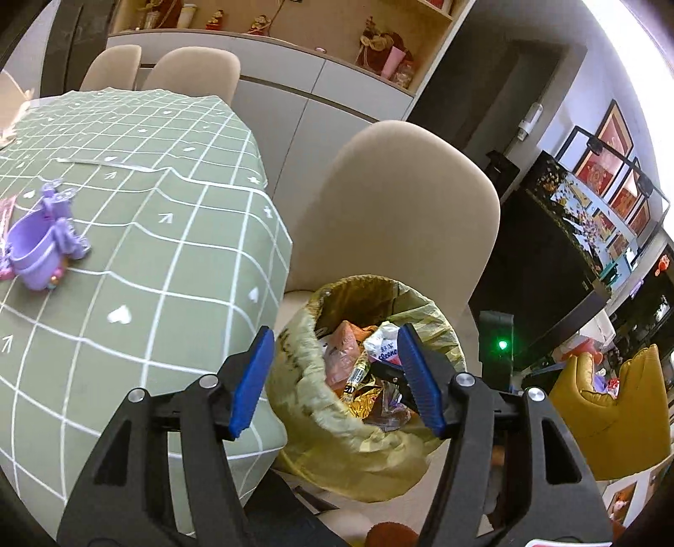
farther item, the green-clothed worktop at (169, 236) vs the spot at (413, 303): The spot at (413, 303).
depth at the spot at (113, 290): 12.2 centimetres.
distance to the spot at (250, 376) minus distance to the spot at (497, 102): -184.2 centimetres.
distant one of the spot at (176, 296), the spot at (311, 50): The spot at (311, 50).
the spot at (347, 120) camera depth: 101.7 centimetres.
